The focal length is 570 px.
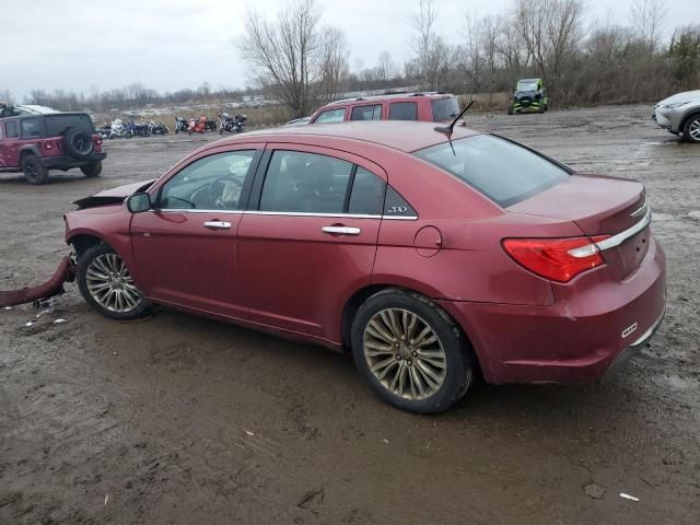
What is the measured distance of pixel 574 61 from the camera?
39406 mm

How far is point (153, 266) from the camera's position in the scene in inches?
175

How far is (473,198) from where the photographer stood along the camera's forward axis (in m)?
3.01

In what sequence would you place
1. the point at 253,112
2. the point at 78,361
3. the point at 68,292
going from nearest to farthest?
the point at 78,361 → the point at 68,292 → the point at 253,112

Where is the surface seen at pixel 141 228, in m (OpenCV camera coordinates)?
(-1.64, -0.27, 4.44)

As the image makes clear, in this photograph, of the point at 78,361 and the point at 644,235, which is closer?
the point at 644,235

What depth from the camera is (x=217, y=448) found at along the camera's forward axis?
123 inches

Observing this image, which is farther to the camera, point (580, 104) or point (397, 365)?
point (580, 104)

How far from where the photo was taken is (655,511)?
2.44m

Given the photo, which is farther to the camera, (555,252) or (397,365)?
(397,365)

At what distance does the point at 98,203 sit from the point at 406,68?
5468cm

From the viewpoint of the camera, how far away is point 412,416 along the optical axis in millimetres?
3289

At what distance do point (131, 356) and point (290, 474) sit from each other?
2.02m

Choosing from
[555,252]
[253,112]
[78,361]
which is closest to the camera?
[555,252]

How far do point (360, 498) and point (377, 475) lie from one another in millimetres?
180

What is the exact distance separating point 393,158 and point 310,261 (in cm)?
80

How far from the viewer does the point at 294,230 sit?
3.51 meters

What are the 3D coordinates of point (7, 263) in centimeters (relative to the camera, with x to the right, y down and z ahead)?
(-449, 1, 741)

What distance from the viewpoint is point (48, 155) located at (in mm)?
15266

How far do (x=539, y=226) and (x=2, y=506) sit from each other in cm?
298

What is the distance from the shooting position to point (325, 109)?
11.4 metres

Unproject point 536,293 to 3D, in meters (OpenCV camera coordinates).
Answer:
(0.90, 0.15, 2.73)

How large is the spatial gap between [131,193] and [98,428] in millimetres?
2442
